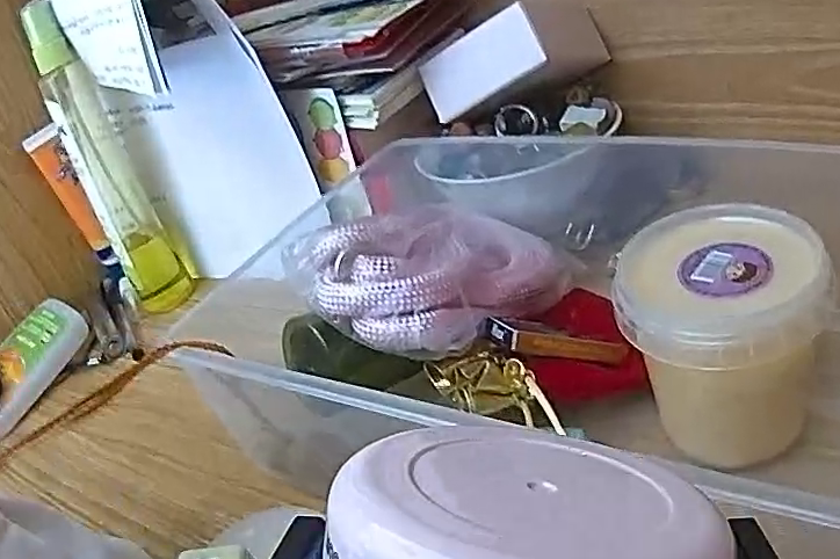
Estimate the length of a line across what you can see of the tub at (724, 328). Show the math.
Real size ~ 5.7 cm
Opposite edges: (625, 337), (820, 337)
Size in pixels = 820 - 625 = 195 px
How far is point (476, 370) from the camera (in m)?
0.253
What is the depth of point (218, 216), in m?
0.405
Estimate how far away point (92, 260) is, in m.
0.462
